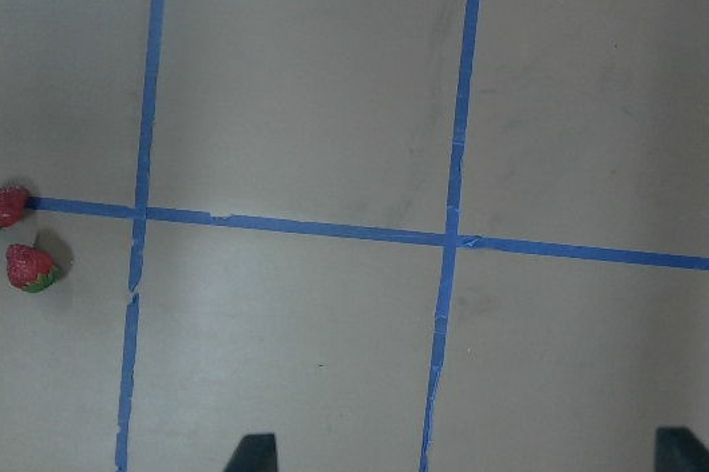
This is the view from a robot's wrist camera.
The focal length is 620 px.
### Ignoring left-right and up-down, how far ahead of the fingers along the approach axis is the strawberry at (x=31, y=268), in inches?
11.5

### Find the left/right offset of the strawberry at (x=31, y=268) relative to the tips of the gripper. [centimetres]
left: 29.8

